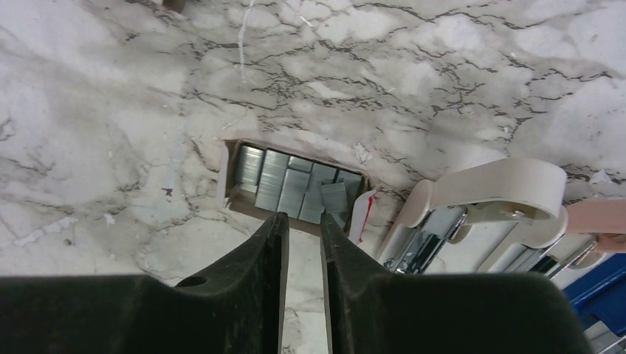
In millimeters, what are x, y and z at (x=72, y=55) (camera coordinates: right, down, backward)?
(-126, -64, -165)

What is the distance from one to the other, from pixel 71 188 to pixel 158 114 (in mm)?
78

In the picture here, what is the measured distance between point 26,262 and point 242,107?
19.1 centimetres

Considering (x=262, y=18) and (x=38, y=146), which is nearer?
(x=262, y=18)

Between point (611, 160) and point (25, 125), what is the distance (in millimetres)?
317

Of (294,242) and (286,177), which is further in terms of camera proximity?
(294,242)

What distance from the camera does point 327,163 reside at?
0.173 metres

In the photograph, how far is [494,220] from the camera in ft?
0.429

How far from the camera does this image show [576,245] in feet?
0.511

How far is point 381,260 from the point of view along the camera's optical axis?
0.184m

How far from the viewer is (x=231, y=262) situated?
87 millimetres

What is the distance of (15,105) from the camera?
0.581ft

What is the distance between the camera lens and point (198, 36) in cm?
15.7

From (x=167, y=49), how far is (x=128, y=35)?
0.021m

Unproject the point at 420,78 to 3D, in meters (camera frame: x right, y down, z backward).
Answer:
(0.051, -0.049, -0.155)

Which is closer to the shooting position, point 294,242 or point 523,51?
point 523,51

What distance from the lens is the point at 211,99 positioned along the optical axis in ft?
0.548

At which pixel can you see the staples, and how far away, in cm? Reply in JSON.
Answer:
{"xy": [295, 186], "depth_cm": 17.3}
